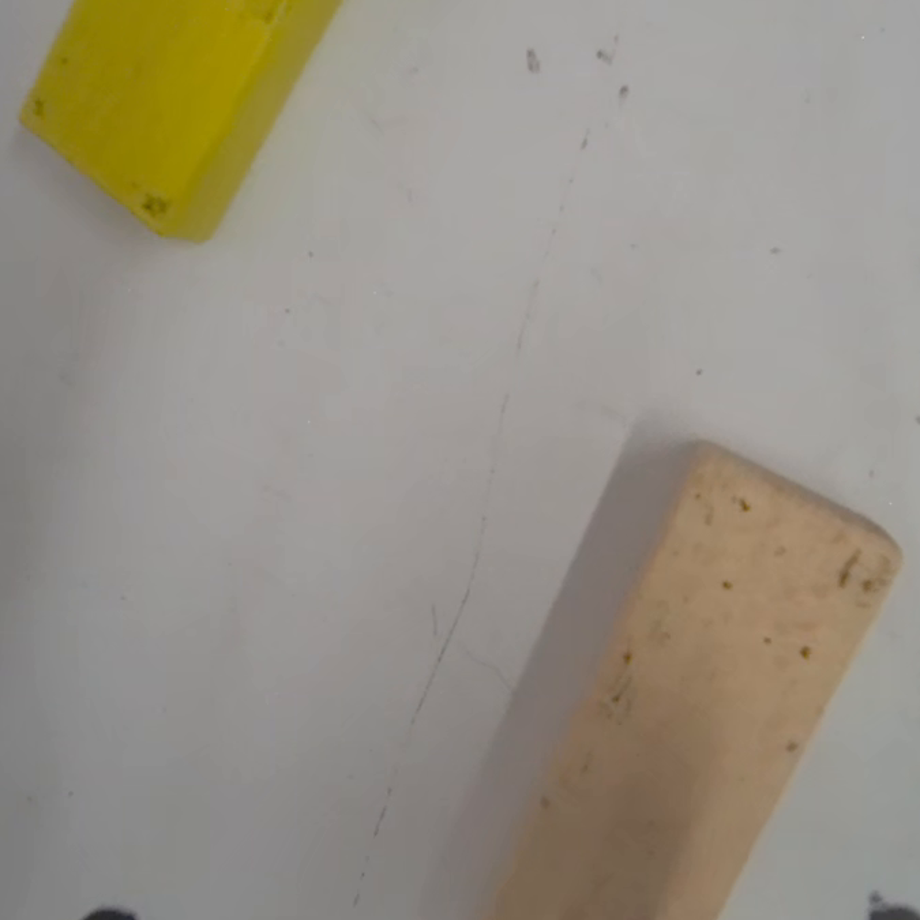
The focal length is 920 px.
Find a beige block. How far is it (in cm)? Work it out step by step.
Position in the image: (747, 619)
Edges: (569, 727), (764, 823)
Span in pixels = √((764 − 569)² + (823 − 727)²) = 217 px
Real span ≈ 2.9 cm
Depth = focal length × real span / span in pixels = 920 × 2.9 / 217 = 12.3 cm
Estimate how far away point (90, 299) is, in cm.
15.1
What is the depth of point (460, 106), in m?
0.135
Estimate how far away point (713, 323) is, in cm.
13.2
